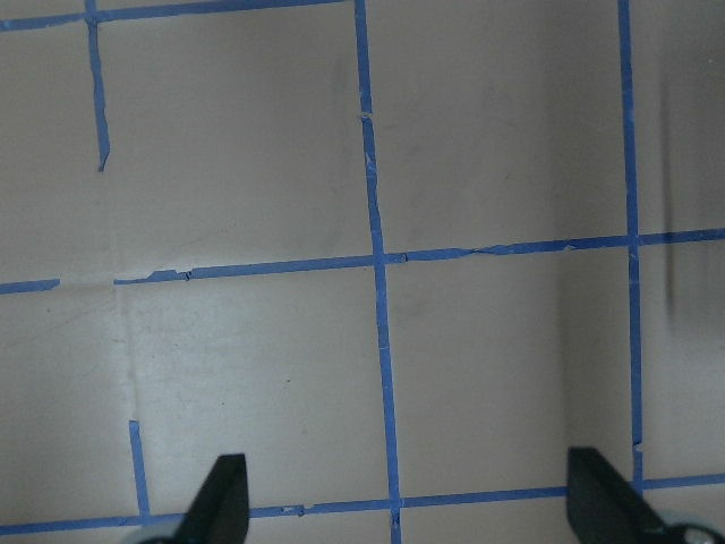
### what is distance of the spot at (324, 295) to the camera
0.495 meters

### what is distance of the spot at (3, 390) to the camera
0.505 meters

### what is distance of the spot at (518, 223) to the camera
0.489 meters

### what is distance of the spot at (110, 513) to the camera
0.515 meters

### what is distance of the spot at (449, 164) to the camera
0.484 meters

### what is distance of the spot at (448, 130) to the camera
0.481 meters

